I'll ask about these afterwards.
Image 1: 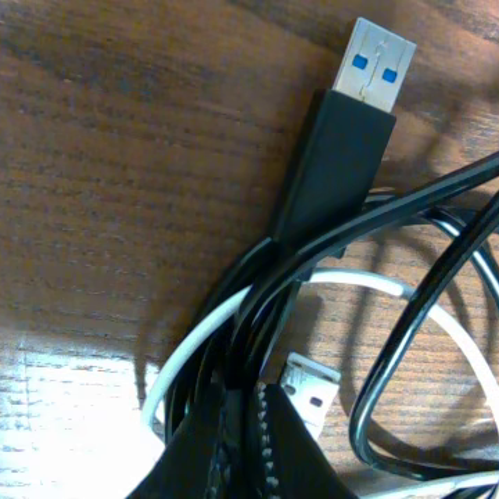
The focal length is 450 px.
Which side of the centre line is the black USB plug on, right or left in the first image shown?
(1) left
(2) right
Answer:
2
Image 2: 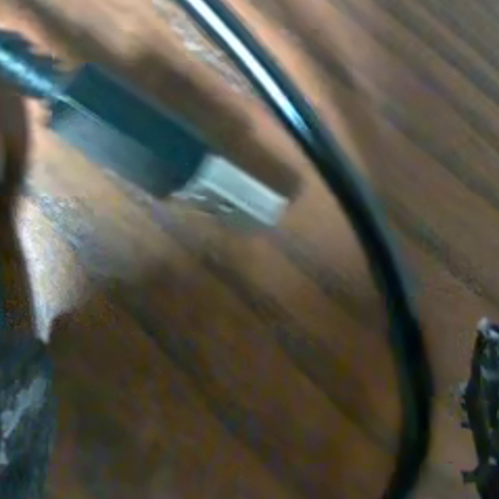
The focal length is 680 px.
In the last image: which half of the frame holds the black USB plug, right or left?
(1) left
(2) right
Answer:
1
